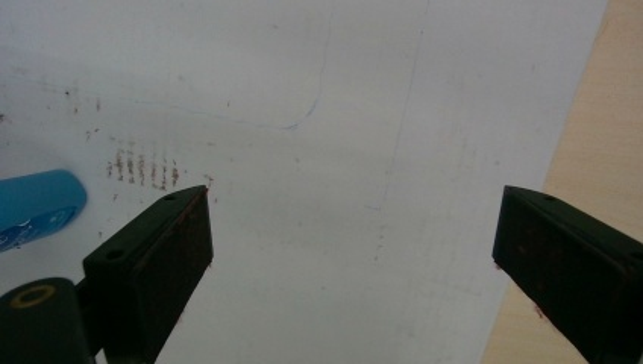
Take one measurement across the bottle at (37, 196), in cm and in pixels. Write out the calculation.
True size ≈ 5.8 cm
Edges: (34, 175), (45, 236)
Size in pixels = √((45 − 34)² + (236 − 175)²) = 62 px
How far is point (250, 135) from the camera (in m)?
0.292
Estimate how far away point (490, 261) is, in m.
0.288
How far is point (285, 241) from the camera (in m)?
0.309
